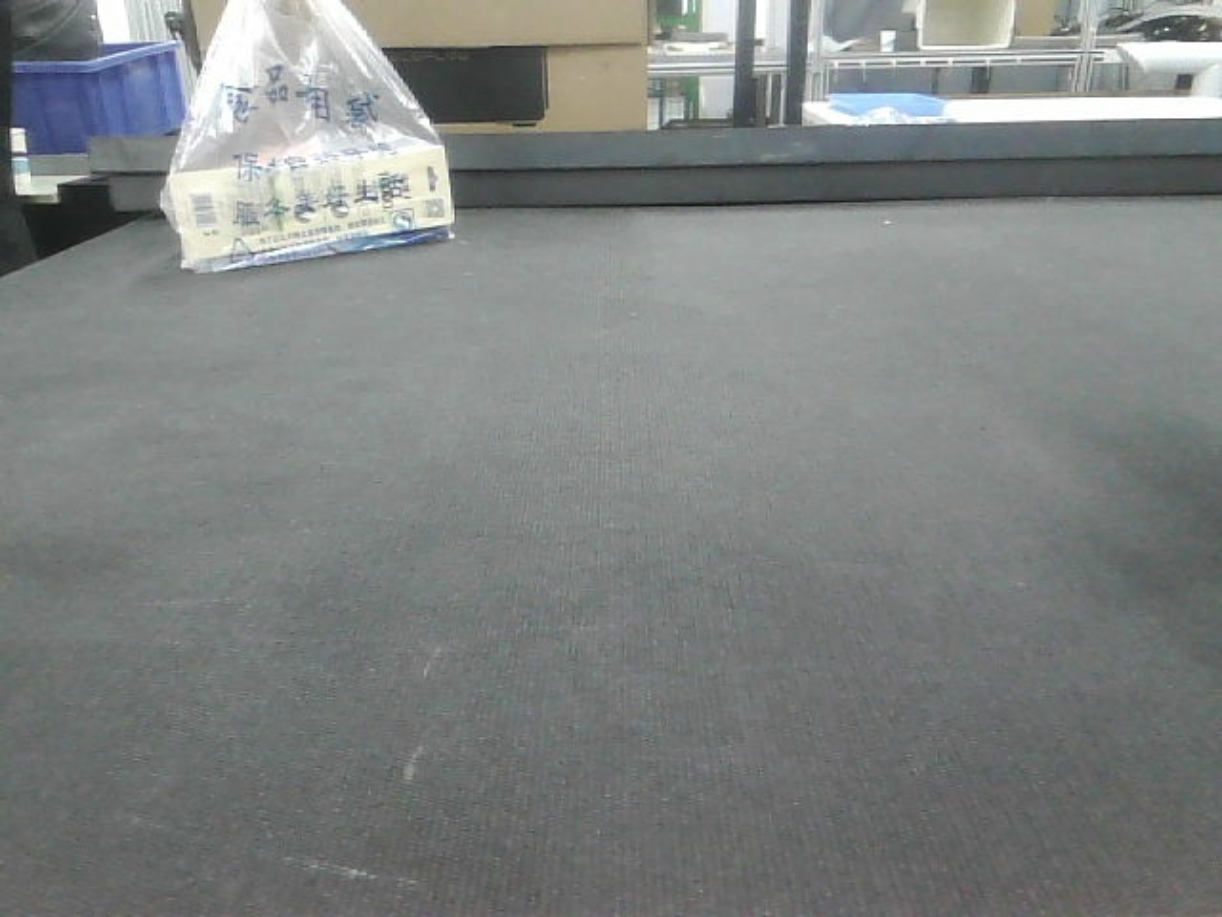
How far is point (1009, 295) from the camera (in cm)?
69.0
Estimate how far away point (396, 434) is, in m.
0.474
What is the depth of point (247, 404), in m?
0.518
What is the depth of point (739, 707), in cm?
28.3
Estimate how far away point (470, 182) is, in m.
1.034
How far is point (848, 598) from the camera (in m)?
0.336
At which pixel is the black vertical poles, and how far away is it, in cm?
(743, 98), 201.9 cm
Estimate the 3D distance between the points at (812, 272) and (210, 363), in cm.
45.0
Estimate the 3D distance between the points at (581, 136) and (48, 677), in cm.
84.5
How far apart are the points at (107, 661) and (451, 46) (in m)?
0.862
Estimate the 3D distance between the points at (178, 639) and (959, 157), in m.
0.944
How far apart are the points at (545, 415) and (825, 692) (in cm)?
25.5
